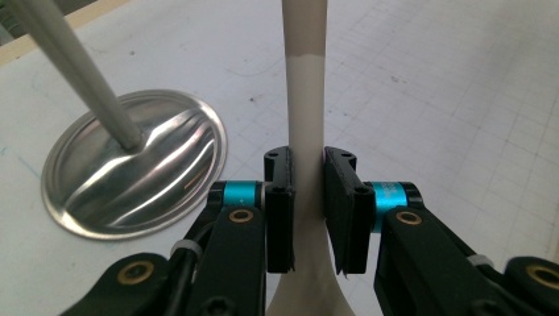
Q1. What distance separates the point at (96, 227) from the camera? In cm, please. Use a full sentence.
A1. From the viewpoint of this photo, the point at (96, 227) is 20.2 centimeters away.

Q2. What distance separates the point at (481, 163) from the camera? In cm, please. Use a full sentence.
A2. From the viewpoint of this photo, the point at (481, 163) is 23.4 centimeters away.

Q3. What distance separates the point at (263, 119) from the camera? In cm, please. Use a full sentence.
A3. From the viewpoint of this photo, the point at (263, 119) is 26.1 centimeters away.

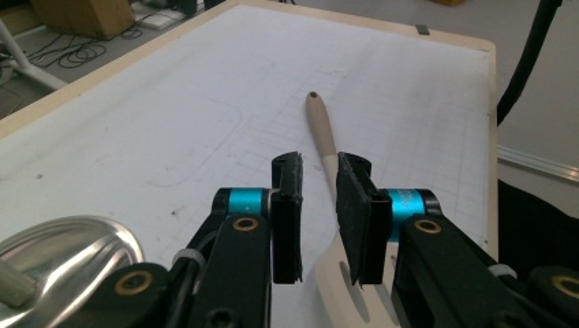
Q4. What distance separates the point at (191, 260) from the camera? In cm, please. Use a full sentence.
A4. From the viewpoint of this photo, the point at (191, 260) is 6.4 centimeters away.

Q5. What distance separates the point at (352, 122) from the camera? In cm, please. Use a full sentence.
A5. From the viewpoint of this photo, the point at (352, 122) is 36.3 centimeters away.

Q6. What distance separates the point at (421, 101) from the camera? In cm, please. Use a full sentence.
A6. From the viewpoint of this photo, the point at (421, 101) is 39.7 centimeters away.

